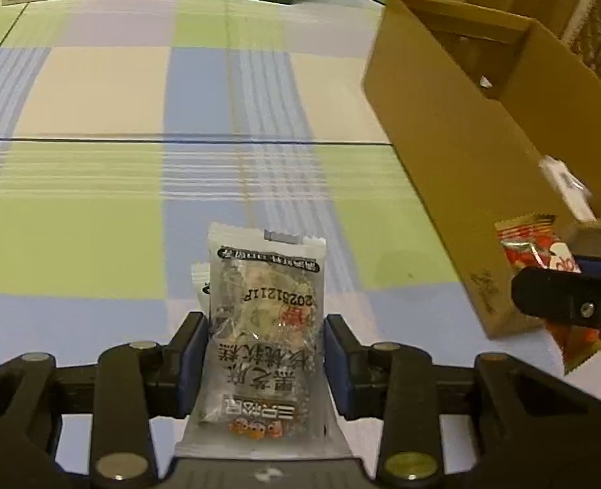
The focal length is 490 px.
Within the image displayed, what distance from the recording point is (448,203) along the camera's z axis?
16.44 inches

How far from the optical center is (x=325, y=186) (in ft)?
1.484

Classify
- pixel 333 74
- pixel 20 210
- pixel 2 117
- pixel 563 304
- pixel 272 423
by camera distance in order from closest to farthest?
pixel 272 423
pixel 563 304
pixel 20 210
pixel 2 117
pixel 333 74

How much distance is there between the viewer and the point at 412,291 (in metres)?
0.392

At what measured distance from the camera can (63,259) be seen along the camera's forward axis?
34.0 centimetres

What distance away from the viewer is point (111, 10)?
588 mm

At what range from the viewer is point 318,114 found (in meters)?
0.524

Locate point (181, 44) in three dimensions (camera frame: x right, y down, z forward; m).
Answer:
(-0.145, -0.245, 0.562)

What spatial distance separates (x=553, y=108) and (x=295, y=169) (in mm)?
338

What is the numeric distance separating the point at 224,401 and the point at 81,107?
41.5 cm

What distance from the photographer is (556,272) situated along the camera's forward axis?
0.571 feet

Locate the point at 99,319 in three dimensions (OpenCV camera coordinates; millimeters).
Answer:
(-136, 53, 316)

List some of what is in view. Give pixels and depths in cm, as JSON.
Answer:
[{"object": "checked tablecloth", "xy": [83, 181], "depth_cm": 39.3}, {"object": "red packet", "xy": [539, 248], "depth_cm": 19.2}]

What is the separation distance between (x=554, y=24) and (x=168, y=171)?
103.6 centimetres

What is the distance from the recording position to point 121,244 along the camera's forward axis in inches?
14.23

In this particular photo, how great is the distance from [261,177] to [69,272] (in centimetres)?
19.2

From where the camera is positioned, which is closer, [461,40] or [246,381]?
[246,381]
